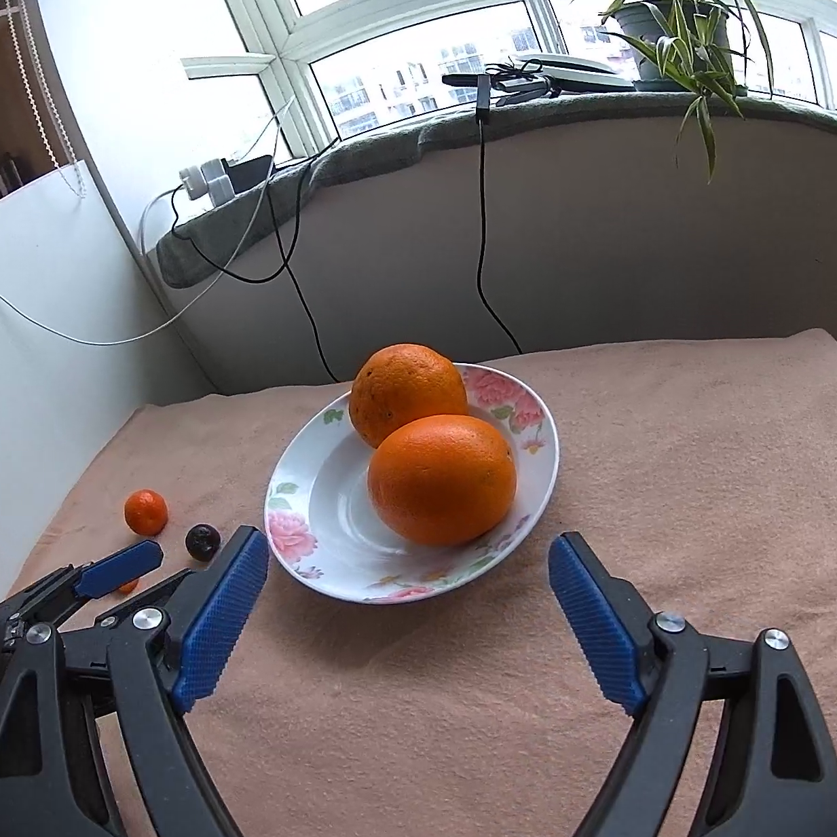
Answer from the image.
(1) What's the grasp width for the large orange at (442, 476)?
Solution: roughly 7.0 centimetres
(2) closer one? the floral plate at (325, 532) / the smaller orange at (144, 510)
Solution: the floral plate
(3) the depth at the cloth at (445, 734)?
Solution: roughly 14.2 centimetres
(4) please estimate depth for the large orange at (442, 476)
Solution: roughly 17.8 centimetres
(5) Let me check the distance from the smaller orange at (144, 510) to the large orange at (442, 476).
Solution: roughly 27.1 centimetres
